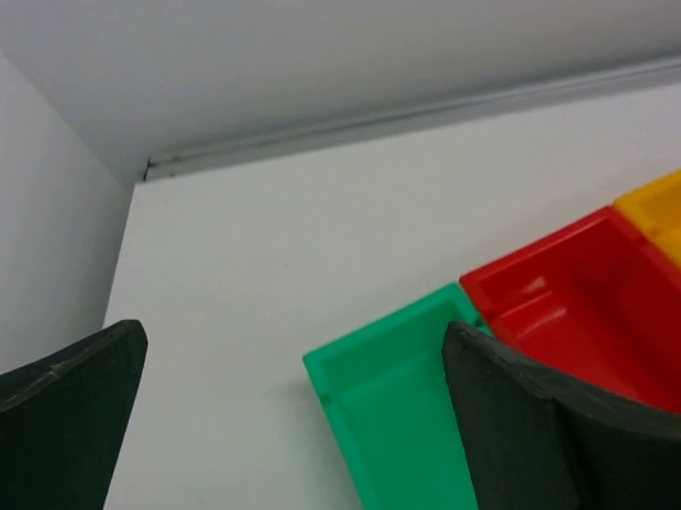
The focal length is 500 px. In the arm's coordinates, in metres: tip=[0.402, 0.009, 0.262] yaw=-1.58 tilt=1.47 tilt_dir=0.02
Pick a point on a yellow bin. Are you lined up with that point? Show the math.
Yellow bin: at (671, 211)
Where the gripper would land, going straight down: (395, 486)
Error right in the picture ≈ 0.226 m
Error up in the picture ≈ 0.170 m
Picture right, in the arm's axes = (cos(yaw), sin(yaw)) = (cos(-1.58), sin(-1.58)) = (-0.009, -1.000)
Picture up, in the arm's axes = (-sin(yaw), cos(yaw)) = (1.000, -0.009)
Move = error right × picture right + error up × picture up = 0.226 × (-0.009, -1.000) + 0.170 × (1.000, -0.009) = (0.168, -0.228) m
New position = tip + move = (0.402, 0.009) + (0.168, -0.228) = (0.570, -0.219) m
Length of the move = √(0.168² + (-0.228)²) = 0.283 m
Lined up (within 0.02 m)? 0.283 ≥ 0.02, so no
